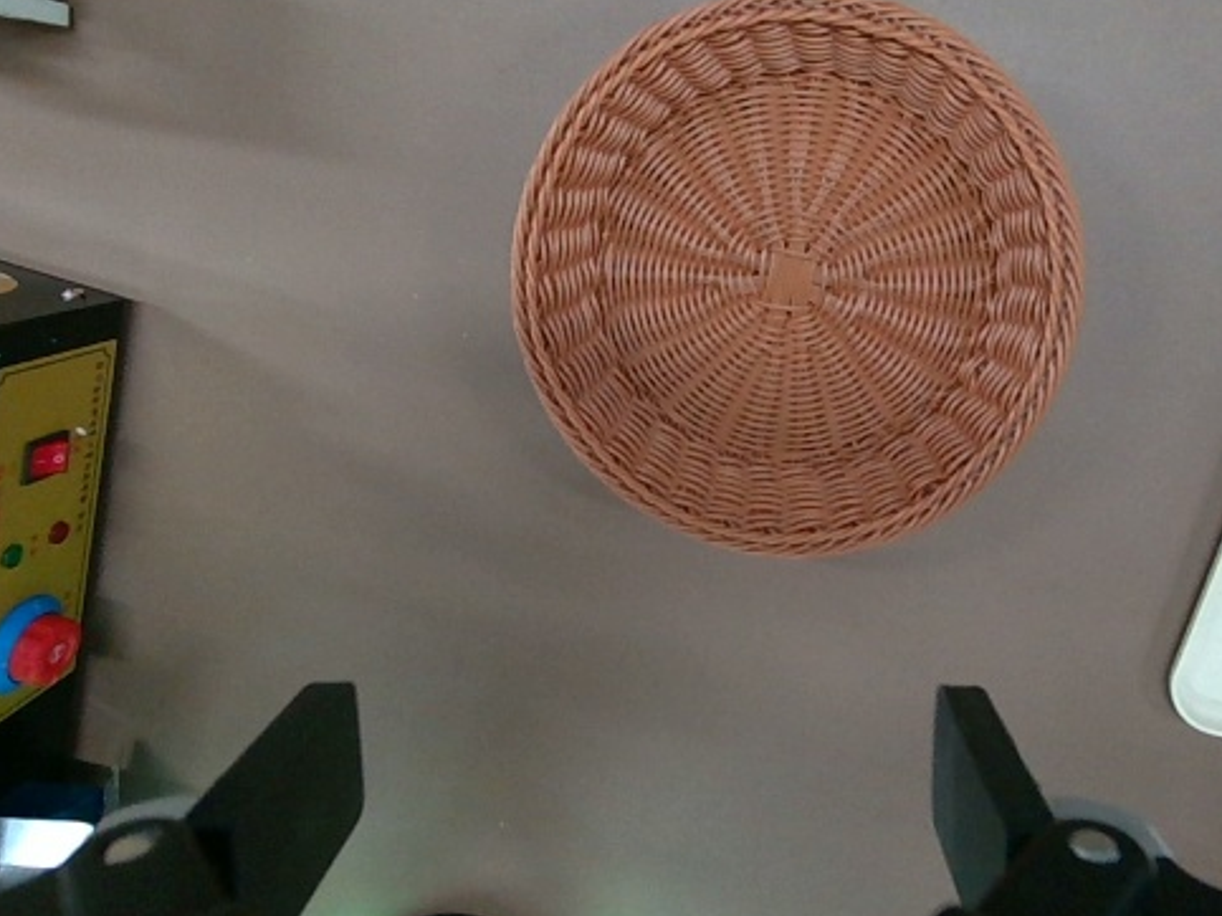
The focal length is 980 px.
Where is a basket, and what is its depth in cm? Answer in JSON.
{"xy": [578, 272], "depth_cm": 54.2}
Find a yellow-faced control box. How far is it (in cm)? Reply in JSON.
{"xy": [1, 497], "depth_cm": 52.5}
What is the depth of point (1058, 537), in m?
0.580
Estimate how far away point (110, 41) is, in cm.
56.2
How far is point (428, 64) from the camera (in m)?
0.550
